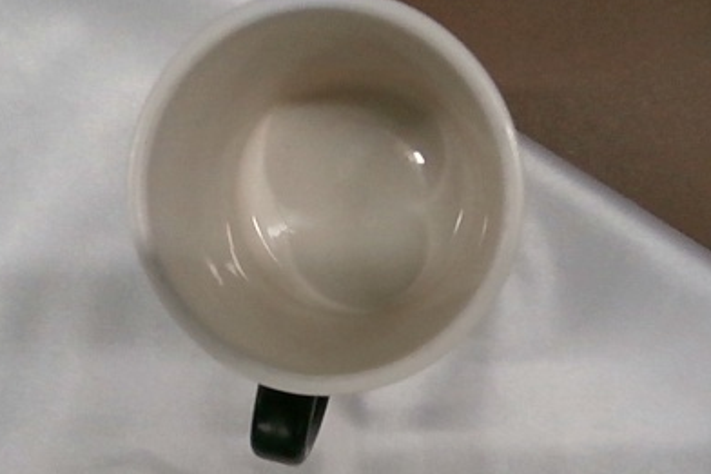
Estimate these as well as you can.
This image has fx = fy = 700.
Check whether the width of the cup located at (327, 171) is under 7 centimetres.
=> no
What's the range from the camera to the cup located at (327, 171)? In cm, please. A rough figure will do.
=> Roughly 24 centimetres from the viewpoint.
